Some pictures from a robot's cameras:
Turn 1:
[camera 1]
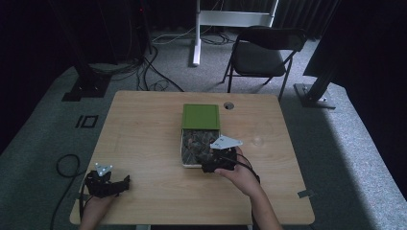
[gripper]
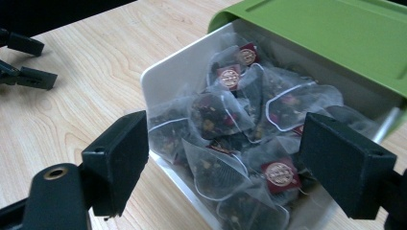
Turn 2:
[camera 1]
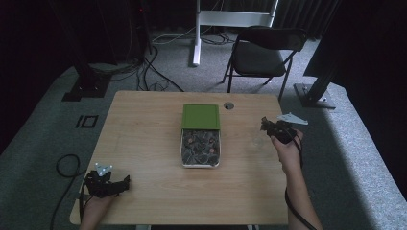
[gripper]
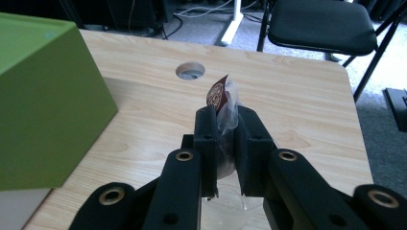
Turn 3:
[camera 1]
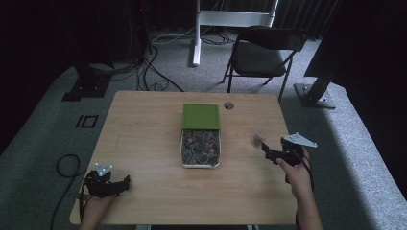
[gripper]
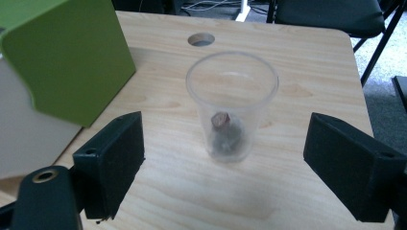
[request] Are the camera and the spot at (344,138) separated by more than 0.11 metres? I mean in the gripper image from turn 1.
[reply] No
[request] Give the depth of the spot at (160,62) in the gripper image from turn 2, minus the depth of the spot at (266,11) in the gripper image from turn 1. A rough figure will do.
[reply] 0.20 metres
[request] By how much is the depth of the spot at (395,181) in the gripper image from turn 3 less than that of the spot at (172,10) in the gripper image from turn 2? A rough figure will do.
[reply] 1.54 metres
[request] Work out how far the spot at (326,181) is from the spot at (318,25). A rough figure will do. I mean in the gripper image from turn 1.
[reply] 0.14 metres
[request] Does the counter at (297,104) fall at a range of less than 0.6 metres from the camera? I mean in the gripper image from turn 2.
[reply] Yes
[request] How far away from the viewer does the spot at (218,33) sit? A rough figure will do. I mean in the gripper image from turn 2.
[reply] 1.60 metres
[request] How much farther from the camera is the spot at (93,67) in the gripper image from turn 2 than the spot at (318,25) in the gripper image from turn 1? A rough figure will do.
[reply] 0.07 metres
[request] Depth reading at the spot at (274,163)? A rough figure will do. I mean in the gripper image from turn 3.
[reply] 0.21 metres
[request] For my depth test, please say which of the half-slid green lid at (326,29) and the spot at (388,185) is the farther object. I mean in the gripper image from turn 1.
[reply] The half-slid green lid at (326,29)
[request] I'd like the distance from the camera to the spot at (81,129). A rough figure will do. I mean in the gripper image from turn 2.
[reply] 0.24 metres
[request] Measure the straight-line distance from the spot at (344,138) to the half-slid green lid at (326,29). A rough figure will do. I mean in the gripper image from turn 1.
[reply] 0.12 metres
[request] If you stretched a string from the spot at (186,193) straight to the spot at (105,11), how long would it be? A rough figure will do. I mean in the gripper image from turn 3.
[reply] 0.22 metres
